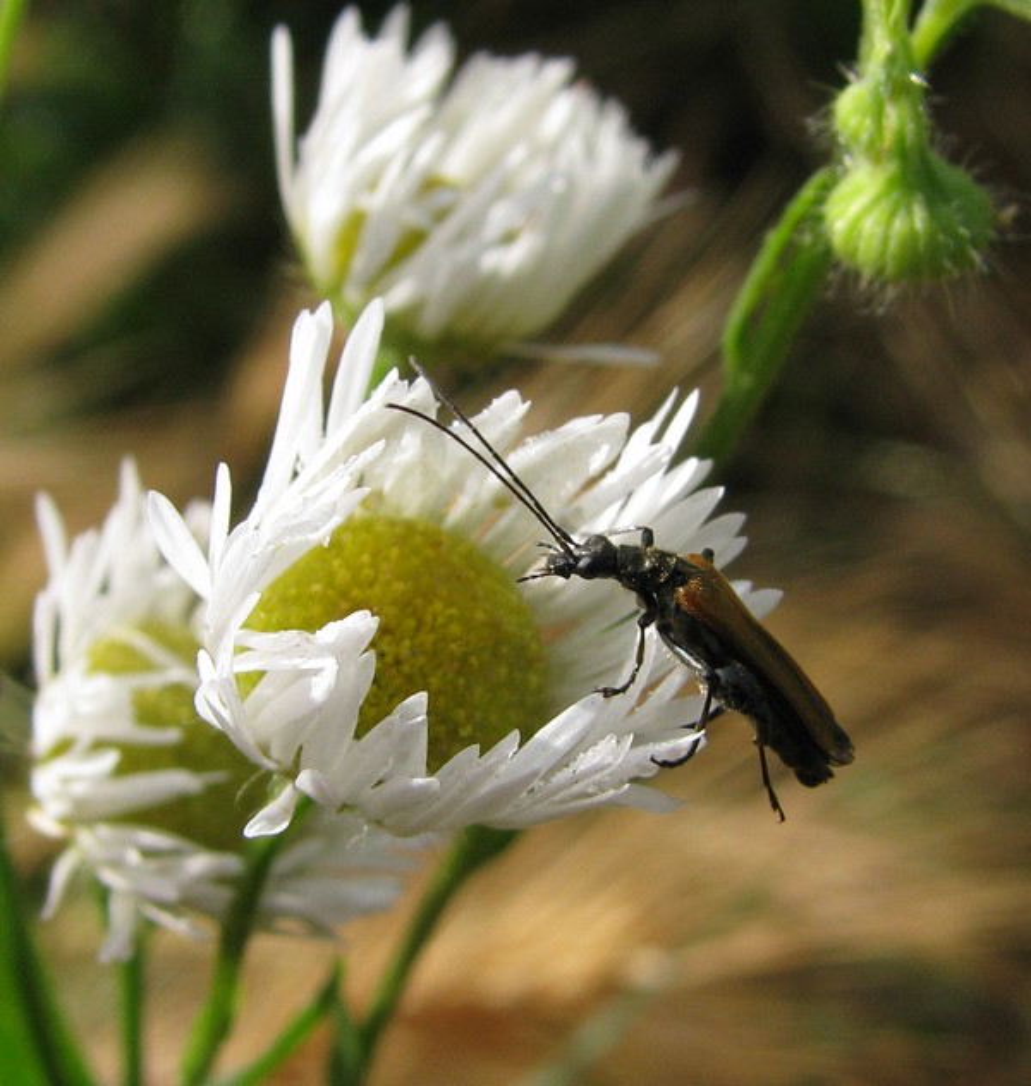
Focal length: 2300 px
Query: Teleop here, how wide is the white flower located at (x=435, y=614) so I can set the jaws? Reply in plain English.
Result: A grasp on the white flower located at (x=435, y=614) requires a jaw opening of about 14 mm.
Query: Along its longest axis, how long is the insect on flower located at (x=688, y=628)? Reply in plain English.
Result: Taking its longest dimension, the insect on flower located at (x=688, y=628) measures about 16 mm.
